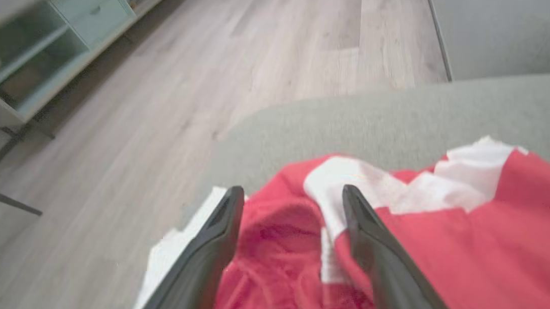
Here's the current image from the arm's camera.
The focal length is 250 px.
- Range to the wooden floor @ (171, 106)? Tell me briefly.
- Close to 116.3 centimetres.
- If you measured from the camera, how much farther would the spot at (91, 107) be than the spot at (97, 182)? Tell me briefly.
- The gap is 45.9 centimetres.
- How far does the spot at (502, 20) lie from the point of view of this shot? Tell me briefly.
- It's about 37.7 centimetres away.
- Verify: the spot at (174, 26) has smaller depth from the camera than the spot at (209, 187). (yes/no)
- No
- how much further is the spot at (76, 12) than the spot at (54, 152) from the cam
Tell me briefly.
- The spot at (76, 12) sits 20.7 centimetres further back.
